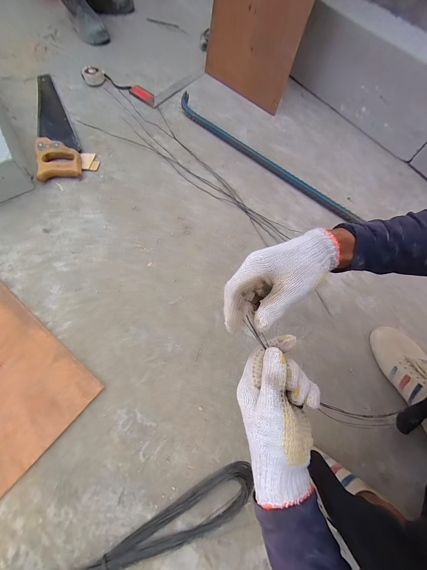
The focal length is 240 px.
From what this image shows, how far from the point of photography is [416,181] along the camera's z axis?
653 mm

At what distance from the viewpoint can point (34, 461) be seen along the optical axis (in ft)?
1.429

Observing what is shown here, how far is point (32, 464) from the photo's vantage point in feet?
1.425

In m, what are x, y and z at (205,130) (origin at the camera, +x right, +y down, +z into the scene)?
(-0.025, -0.494, 0.760)

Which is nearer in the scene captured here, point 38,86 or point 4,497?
point 4,497

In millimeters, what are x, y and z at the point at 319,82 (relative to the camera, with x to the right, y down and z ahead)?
(335, -637, 750)

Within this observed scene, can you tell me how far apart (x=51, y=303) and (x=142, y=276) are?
217 mm

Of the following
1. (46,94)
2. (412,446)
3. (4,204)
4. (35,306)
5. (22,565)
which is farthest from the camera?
(46,94)

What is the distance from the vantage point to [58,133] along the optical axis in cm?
75.0

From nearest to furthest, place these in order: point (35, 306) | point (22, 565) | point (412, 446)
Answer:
1. point (22, 565)
2. point (412, 446)
3. point (35, 306)

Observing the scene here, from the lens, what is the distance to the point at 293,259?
0.845 feet

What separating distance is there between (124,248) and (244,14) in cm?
82.3

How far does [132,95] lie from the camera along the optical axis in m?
0.835

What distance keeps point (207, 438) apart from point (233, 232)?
0.466 metres

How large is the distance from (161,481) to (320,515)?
0.312 m

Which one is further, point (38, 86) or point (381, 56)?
point (38, 86)

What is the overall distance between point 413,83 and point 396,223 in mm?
579

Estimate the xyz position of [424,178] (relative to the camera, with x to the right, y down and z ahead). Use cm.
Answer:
(57.0, -28.9, 64.3)

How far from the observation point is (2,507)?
1.352 ft

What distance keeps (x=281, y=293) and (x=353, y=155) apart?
0.671m

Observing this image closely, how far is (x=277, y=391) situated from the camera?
0.787 feet

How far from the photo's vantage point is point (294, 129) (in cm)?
75.1

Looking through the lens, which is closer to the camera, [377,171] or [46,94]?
[377,171]
